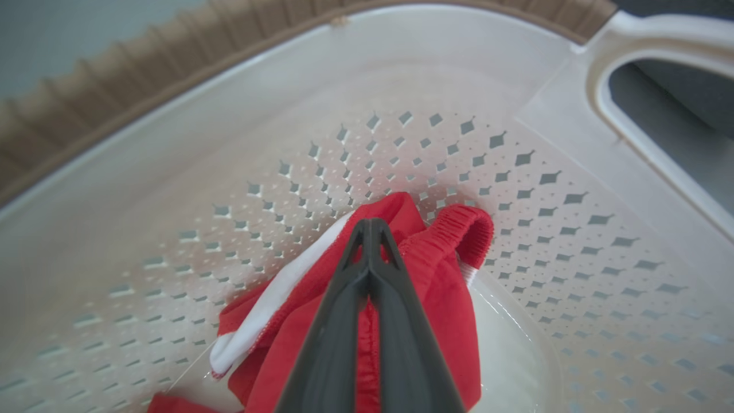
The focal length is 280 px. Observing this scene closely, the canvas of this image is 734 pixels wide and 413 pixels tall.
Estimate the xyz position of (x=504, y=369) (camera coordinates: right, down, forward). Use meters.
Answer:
(0.091, 0.101, 0.184)

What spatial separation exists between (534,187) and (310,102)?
100 millimetres

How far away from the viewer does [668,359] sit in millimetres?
113

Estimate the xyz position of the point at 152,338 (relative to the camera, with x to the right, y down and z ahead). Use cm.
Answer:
(-10.2, 5.5, 12.6)

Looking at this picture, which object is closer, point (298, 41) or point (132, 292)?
point (298, 41)

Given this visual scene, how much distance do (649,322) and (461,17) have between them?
0.15m

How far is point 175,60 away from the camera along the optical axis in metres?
0.06

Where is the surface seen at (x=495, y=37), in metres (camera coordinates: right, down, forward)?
(0.041, -0.059, 0.088)

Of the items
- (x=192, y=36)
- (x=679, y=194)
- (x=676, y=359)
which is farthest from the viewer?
(x=676, y=359)

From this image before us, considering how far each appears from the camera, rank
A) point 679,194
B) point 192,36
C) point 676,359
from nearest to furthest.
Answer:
point 192,36
point 679,194
point 676,359

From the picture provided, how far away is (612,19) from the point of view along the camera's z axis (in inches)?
2.80

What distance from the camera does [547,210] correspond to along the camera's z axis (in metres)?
0.12

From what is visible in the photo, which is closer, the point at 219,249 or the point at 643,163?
the point at 643,163

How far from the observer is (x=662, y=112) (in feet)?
0.79

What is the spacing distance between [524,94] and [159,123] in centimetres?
11.4

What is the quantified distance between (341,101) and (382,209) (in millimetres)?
67

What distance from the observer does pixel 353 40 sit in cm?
8.7

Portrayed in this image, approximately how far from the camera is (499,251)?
0.16 m

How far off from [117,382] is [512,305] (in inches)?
8.69

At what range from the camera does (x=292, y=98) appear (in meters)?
0.09

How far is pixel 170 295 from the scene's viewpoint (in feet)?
0.39

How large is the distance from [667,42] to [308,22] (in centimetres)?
9.5

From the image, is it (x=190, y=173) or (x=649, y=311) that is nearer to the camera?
(x=190, y=173)
